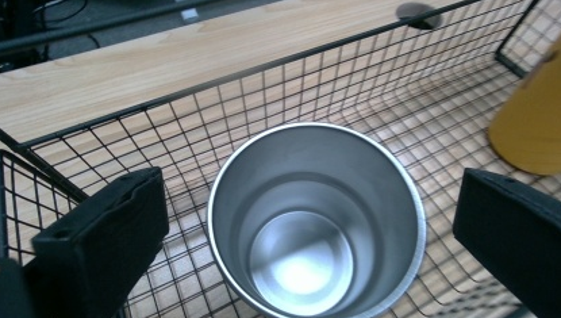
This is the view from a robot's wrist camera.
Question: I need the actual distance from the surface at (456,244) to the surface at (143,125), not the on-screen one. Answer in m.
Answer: Approximately 0.237 m.

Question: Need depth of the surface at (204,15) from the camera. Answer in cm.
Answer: Approximately 133.3 cm.

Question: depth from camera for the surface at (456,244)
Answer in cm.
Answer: Approximately 18.4 cm.

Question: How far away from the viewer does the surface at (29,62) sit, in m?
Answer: Approximately 1.098 m.

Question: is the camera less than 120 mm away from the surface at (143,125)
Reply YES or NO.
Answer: NO.

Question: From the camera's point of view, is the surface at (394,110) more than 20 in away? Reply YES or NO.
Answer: NO.

